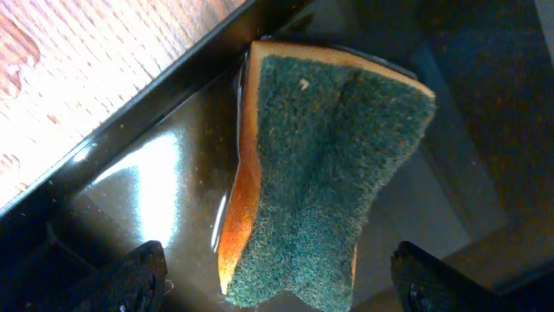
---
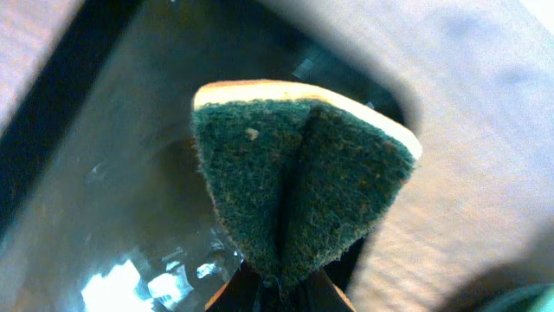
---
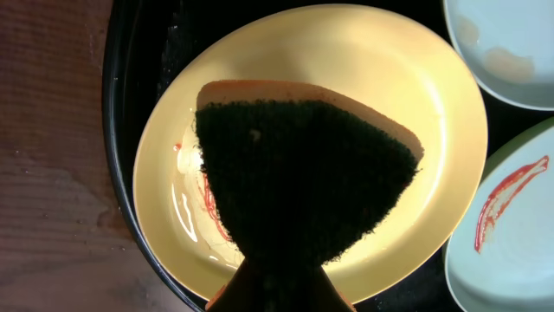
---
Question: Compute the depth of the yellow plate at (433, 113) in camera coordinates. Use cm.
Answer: 14.9

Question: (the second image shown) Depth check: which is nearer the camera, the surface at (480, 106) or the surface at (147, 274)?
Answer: surface at (147, 274)

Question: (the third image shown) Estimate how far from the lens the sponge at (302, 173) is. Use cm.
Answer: 6.8

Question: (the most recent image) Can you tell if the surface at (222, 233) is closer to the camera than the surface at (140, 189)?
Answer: nope

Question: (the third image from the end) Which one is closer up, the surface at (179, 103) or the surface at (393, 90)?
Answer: surface at (393, 90)

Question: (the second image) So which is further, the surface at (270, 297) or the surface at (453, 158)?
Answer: surface at (453, 158)

